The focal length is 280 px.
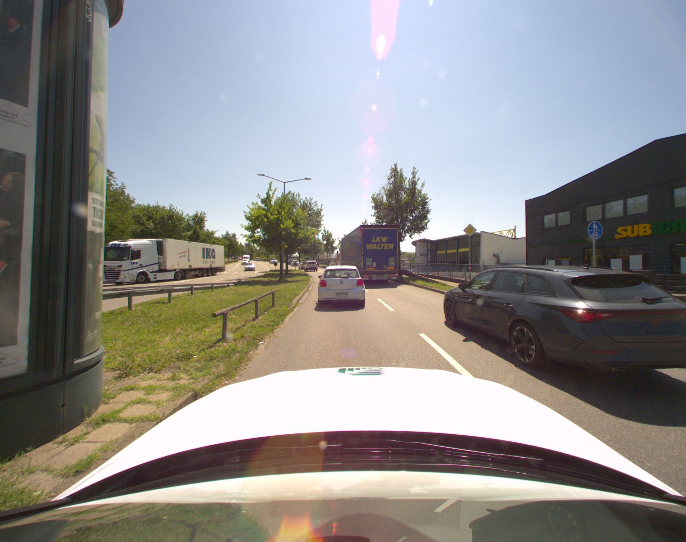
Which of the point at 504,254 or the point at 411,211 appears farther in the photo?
the point at 504,254

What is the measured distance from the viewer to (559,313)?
344 cm

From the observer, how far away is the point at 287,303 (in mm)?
10289

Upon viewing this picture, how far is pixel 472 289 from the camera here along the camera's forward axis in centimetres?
562

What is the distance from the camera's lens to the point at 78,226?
2.51m

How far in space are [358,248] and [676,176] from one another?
17699mm

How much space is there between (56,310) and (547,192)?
26809mm

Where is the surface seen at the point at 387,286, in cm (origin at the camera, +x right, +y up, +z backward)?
(290, -96, -1772)

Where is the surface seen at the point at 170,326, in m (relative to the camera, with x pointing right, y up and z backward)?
(-4.04, -1.28, -6.84)

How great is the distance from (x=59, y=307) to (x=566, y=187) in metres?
26.2

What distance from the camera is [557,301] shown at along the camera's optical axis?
3.51m

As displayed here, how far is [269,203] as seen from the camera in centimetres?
2339

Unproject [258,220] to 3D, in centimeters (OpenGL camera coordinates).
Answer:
(-625, 376, -2113)

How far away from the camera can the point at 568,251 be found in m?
19.4

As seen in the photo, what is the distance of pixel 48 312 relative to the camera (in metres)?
2.35

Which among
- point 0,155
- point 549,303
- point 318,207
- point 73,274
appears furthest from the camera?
point 318,207

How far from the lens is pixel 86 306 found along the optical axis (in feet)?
8.59

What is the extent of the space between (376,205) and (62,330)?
23.6 metres

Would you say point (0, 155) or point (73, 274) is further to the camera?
point (73, 274)

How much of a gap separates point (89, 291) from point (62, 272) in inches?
11.0

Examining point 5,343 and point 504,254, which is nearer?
point 5,343

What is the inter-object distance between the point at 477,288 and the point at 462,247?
3733 cm

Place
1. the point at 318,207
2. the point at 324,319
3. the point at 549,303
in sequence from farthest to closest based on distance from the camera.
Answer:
the point at 318,207 > the point at 324,319 > the point at 549,303
